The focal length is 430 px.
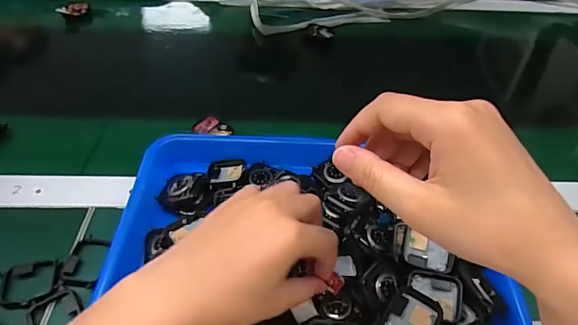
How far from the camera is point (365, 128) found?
9.28 inches

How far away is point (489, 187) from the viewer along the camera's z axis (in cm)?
18.6

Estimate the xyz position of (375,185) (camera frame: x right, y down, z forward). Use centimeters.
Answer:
(4.5, 1.2, 22.0)

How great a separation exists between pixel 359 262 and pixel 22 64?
5.040ft

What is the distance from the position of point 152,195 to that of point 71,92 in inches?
56.06

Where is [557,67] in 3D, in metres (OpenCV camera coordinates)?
(0.958, -0.338, 1.460)

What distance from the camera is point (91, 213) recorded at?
0.437 m

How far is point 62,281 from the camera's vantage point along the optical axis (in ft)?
1.259

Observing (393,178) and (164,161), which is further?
(164,161)

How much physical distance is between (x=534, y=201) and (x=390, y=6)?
590mm

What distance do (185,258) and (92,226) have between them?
0.696ft

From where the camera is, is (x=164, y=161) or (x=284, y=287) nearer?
(x=284, y=287)

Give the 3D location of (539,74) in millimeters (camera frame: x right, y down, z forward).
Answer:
(928, -325, 1522)

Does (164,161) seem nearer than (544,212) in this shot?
No

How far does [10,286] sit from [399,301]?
31.7cm

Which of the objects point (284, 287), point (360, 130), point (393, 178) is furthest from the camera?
point (284, 287)

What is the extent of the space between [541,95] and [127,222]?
1.602 m

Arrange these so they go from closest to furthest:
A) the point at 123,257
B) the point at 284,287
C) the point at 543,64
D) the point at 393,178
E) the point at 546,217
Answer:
the point at 546,217
the point at 393,178
the point at 284,287
the point at 123,257
the point at 543,64

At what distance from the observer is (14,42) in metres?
1.447

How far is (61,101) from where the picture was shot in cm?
164.7

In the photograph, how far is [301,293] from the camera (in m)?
0.295

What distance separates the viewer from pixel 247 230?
25.8 centimetres

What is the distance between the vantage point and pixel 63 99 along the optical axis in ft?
5.414
